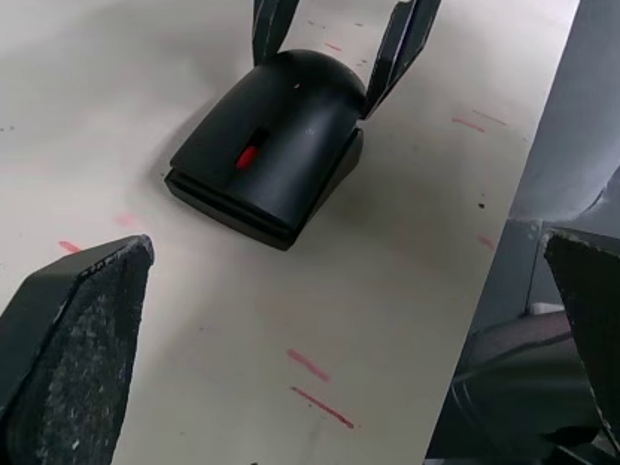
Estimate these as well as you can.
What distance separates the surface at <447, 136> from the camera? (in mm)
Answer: 315 mm
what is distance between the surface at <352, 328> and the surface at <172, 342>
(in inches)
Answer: 2.4 in
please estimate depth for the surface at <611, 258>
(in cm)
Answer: 8.6 cm
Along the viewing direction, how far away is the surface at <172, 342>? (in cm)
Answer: 18.1 cm
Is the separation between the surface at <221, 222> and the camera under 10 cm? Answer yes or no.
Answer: no
